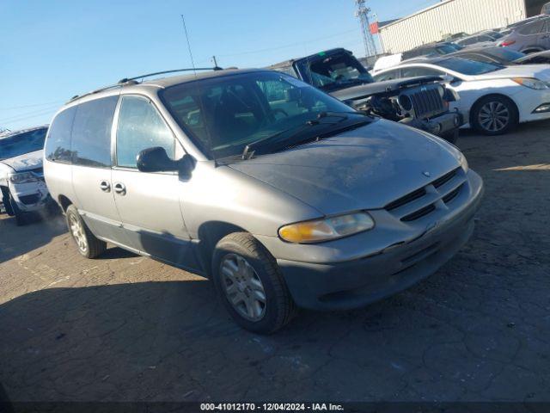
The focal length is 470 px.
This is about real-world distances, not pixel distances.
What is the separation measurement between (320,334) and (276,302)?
441 millimetres

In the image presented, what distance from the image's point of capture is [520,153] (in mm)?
6551

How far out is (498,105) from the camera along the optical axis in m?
7.76

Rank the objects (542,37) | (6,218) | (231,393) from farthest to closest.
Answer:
(542,37), (6,218), (231,393)

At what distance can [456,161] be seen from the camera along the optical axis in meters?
3.46

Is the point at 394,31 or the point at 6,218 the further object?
the point at 394,31

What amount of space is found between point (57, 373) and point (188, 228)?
1.41m

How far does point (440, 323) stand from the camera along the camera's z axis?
3020 mm

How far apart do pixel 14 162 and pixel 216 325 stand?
744 cm

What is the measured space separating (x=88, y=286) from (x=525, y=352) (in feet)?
13.7

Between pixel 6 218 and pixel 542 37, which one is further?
pixel 542 37

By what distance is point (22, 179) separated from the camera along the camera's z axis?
28.8 ft

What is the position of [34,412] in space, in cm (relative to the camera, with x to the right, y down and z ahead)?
(-155, 133, 306)

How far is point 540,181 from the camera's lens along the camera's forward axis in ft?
17.2

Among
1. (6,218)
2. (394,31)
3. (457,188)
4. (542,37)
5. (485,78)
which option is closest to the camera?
(457,188)

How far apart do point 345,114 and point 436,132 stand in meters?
2.42

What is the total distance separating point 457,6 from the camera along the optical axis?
40406 mm

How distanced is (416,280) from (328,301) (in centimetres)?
56

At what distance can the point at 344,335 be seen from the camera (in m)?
3.14

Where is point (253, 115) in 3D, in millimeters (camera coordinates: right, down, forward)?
(-185, -765, 3994)

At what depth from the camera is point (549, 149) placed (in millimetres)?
6465

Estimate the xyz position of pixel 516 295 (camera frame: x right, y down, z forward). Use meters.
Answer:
(1.62, 0.59, 3.16)

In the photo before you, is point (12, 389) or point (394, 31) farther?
point (394, 31)
